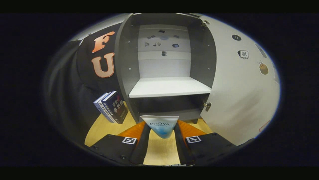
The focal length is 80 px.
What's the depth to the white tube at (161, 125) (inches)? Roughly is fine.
5
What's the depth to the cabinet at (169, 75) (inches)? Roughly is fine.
24
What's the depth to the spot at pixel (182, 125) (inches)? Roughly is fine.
5
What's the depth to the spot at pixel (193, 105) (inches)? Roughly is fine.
22
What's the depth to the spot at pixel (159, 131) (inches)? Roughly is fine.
5
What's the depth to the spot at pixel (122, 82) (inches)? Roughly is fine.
11
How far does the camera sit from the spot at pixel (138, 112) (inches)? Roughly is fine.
19
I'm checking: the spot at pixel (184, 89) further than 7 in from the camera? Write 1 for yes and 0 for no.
1
